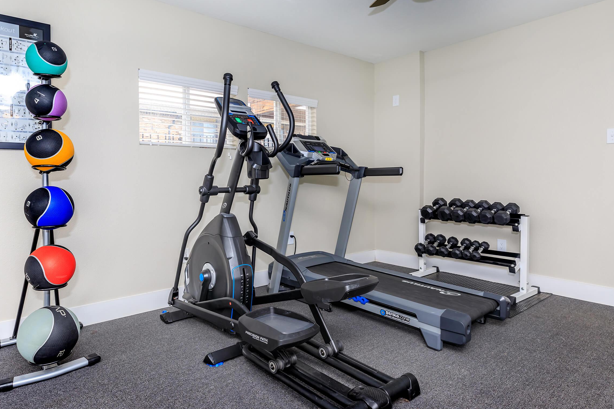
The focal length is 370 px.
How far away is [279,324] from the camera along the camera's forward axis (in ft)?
6.24

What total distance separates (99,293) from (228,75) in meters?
1.88

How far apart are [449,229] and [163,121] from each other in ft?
10.2

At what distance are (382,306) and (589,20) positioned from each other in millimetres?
2996

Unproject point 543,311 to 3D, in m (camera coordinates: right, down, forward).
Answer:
(1.87, 0.85, 2.87)

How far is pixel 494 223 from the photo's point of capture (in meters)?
3.34

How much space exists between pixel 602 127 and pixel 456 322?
2256 millimetres

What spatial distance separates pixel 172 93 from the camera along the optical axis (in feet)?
10.3

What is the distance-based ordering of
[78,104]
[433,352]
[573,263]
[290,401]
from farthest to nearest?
[573,263] → [78,104] → [433,352] → [290,401]

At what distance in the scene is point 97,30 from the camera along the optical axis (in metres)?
2.73

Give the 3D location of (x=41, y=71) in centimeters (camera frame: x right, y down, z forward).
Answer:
(-148, -75, 207)

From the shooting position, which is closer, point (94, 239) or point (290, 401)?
point (290, 401)

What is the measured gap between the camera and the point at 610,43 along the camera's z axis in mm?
2985

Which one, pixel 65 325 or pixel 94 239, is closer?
pixel 65 325

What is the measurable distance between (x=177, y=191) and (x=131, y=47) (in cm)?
118

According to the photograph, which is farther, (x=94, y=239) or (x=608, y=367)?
(x=94, y=239)

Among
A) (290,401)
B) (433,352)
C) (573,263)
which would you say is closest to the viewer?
(290,401)

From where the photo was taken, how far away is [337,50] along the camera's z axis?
420cm

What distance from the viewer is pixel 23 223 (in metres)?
2.50

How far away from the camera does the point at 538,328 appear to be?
2.54 meters

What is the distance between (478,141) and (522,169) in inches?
20.8

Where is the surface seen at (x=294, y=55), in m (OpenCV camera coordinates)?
(-0.13, -1.59, 3.90)

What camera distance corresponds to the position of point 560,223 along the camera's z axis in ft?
10.8
